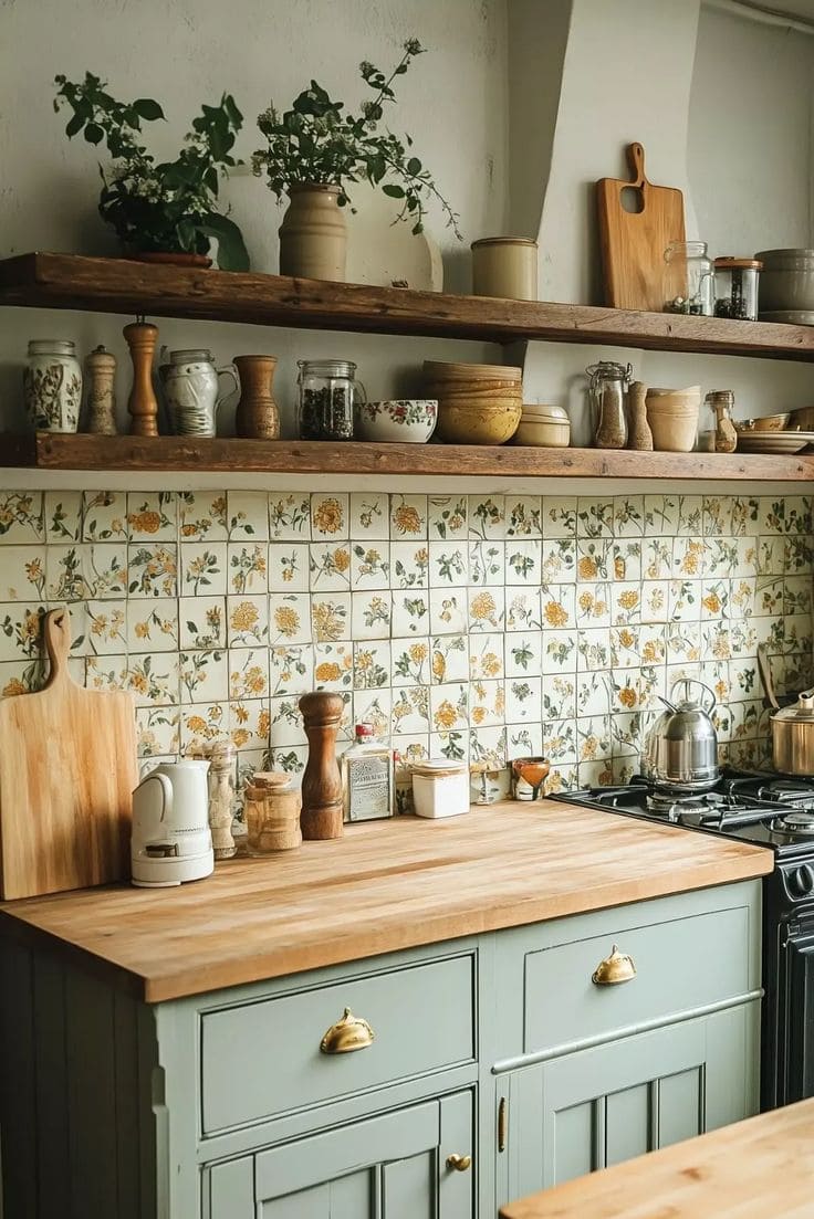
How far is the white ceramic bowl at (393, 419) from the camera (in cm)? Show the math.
Opposite edges: (358, 421), (437, 421)
Physical size ≈ 15.3 cm
Size in pixels = 437 − 358 = 79 px
Focal length ≈ 1380 px
Distance = focal length × physical size / size in pixels = 1380 × 15.3 / 79 = 267.3 cm
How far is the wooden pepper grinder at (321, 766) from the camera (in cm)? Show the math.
Opposite edges: (321, 691), (321, 840)
Physical size ≈ 30.5 cm
Size in pixels = 840 − 691 = 149 px
Distance = focal length × physical size / size in pixels = 1380 × 30.5 / 149 = 282.5 cm
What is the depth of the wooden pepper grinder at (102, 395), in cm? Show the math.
Opposite edges: (101, 345), (100, 435)
Physical size ≈ 16.2 cm
Size in pixels = √((101 − 100)² + (435 − 345)²) = 90 px
Distance = focal length × physical size / size in pixels = 1380 × 16.2 / 90 = 248.4 cm
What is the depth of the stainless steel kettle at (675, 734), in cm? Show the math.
Opposite edges: (681, 679), (681, 790)
Physical size ≈ 25.8 cm
Size in pixels = 790 − 679 = 111 px
Distance = focal length × physical size / size in pixels = 1380 × 25.8 / 111 = 320.8 cm
